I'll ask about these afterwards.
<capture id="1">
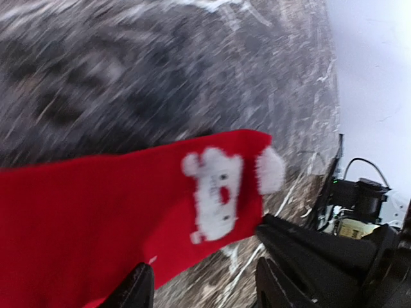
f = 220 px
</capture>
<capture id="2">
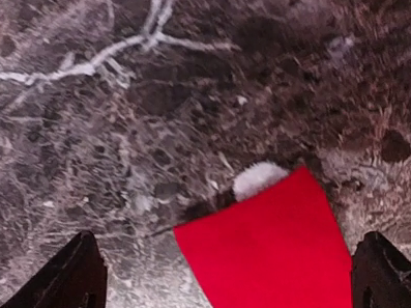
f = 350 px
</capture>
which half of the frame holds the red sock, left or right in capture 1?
left

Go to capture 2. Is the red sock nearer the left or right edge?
right

